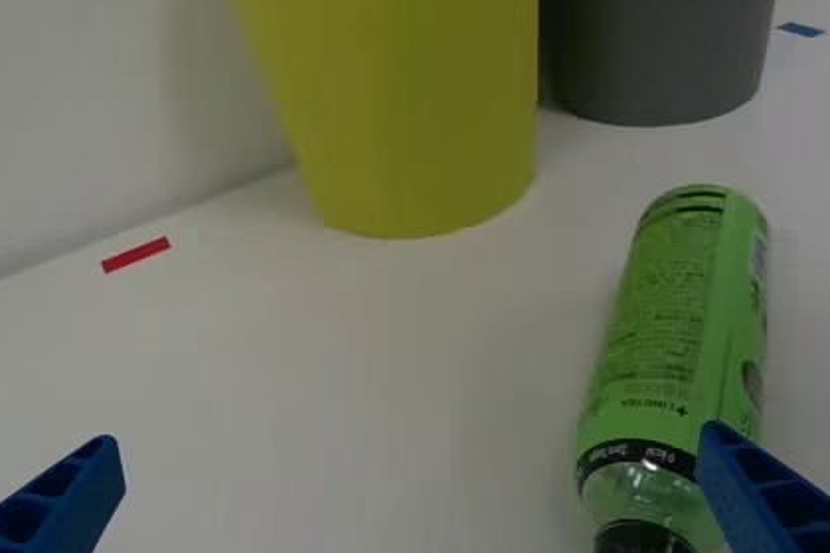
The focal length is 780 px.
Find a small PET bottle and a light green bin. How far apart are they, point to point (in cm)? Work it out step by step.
Small PET bottle: pixel (678, 376), depth ≈ 26.6 cm
Light green bin: pixel (396, 14), depth ≈ 39.4 cm
Gap across the image ≈ 18.9 cm
Depth gap = 39.4 - 26.6 = 12.8 cm
Straight-line distance = √(gap across the image² + depth gap²) = √(18.9² + 12.8²) = 22.8 cm
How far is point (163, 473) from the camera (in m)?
0.35
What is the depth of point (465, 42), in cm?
41.7
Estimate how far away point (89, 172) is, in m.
0.54
